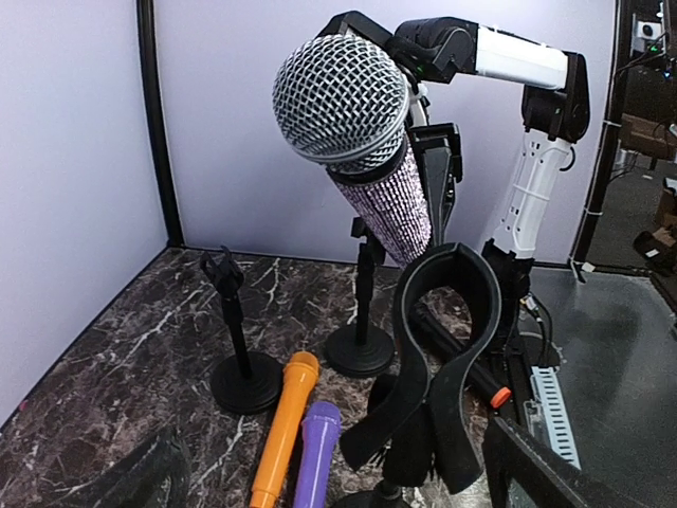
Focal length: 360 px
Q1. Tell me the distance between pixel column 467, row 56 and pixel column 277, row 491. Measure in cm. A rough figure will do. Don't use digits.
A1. Forty-nine centimetres.

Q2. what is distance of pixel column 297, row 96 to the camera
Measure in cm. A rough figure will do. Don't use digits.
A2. Eleven centimetres.

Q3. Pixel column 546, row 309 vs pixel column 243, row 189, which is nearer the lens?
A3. Pixel column 546, row 309.

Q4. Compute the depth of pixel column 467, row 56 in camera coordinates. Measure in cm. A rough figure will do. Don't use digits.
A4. Twenty-nine centimetres.

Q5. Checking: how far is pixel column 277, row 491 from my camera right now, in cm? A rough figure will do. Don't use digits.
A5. Thirty-four centimetres.

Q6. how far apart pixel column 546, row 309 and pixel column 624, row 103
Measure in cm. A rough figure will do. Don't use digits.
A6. Forty-six centimetres.

